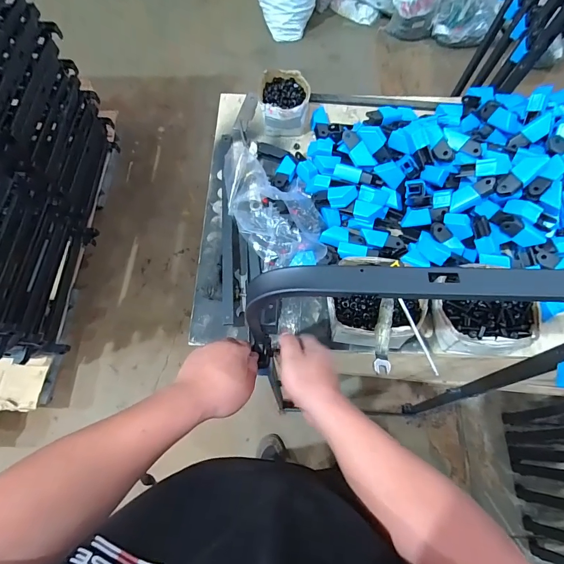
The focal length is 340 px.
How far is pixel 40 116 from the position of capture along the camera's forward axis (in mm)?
1164

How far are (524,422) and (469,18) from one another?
93.25 inches

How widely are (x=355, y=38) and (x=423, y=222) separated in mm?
2030

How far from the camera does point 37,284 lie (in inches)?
46.73

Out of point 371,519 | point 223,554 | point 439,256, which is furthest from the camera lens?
point 439,256

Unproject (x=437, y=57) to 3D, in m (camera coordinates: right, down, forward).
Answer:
(0.965, -1.390, 2.121)

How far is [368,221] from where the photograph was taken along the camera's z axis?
2.240 ft

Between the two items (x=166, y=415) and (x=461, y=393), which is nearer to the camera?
(x=166, y=415)

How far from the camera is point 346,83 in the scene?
221.1cm

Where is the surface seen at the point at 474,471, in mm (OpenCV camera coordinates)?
(693, 680, 1229)

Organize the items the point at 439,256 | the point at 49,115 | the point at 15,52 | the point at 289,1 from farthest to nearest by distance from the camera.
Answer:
the point at 289,1
the point at 49,115
the point at 15,52
the point at 439,256

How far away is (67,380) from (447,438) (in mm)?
1495

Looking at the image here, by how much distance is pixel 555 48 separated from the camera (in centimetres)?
193.6

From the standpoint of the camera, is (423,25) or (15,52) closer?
(15,52)

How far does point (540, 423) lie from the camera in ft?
4.070

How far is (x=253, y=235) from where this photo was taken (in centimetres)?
68.3

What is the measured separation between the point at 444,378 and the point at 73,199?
1.537 m

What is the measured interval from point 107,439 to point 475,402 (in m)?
1.357

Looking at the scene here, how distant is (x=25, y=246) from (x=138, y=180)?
0.737 meters

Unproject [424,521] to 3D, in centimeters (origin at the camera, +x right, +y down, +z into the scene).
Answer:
(12.7, 21.3, 30.5)

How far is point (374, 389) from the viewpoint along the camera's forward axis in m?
1.322

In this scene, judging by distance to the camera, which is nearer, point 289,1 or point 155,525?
point 155,525

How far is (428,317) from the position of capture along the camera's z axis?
637 millimetres
